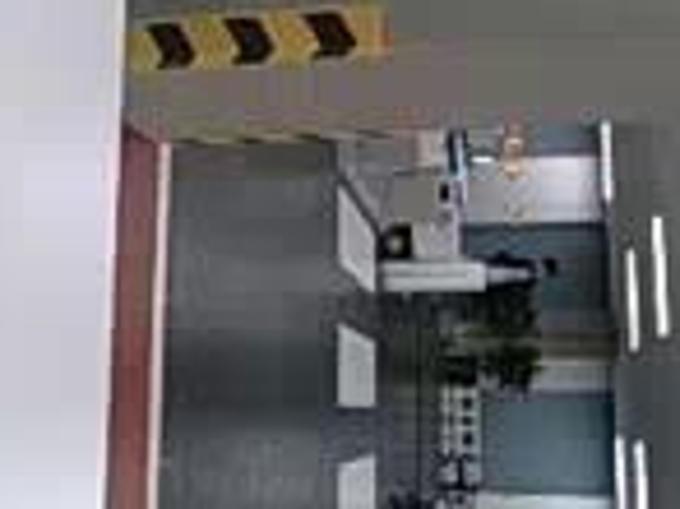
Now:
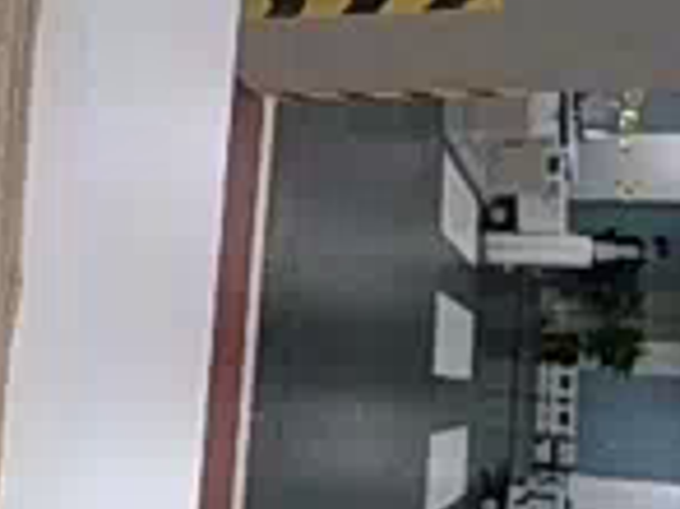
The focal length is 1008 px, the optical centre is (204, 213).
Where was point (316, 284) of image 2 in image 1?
[219, 321]
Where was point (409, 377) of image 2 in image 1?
[315, 408]
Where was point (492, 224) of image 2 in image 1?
[389, 253]
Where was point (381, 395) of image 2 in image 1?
[288, 428]
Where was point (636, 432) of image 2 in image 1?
[536, 448]
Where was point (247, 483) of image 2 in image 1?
out of view
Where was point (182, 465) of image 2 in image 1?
out of view
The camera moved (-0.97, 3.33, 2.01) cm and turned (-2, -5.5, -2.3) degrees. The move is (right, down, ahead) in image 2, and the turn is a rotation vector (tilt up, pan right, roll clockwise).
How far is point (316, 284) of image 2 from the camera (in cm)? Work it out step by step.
In image 1: (219, 321)
Lens distortion: small
With the camera's turn undone = (219, 321) rotated by (2, 5.5, 2.3) degrees = (312, 289)
Disparity in y = 289 - 284 = 5 px, too small to triangulate
Estimated depth ~ 393.1 cm
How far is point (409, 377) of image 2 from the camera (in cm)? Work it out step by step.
In image 1: (315, 408)
Lens distortion: small
With the camera's turn undone = (315, 408) rotated by (2, 5.5, 2.3) degrees = (406, 381)
Disparity in y = 381 - 377 = 4 px, too small to triangulate
Estimated depth ~ 570.9 cm
